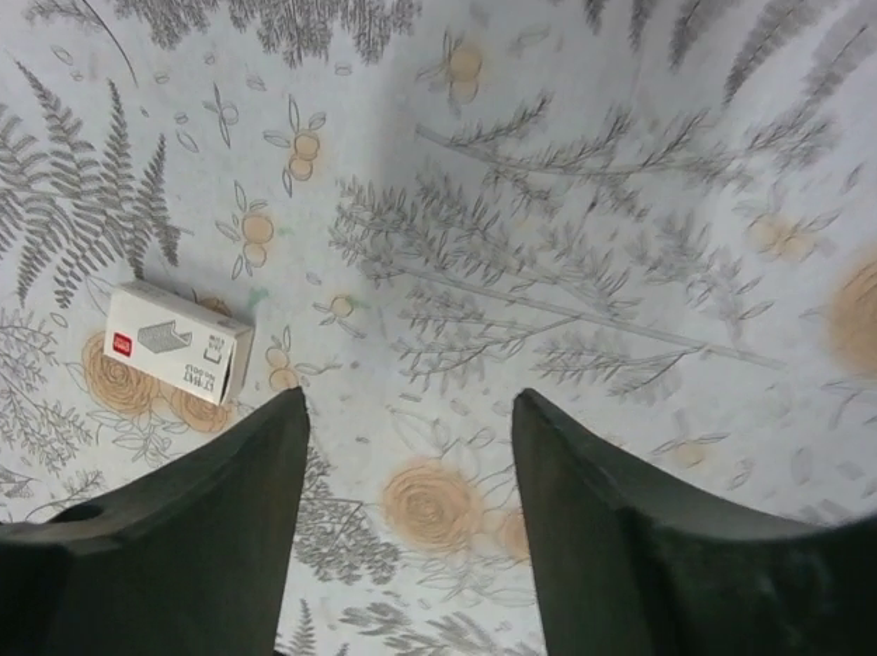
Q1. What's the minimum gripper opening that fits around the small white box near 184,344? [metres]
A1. About 0.034 m.

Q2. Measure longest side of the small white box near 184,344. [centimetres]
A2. About 5.8 cm.

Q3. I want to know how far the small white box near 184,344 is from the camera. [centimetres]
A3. About 23.1 cm.

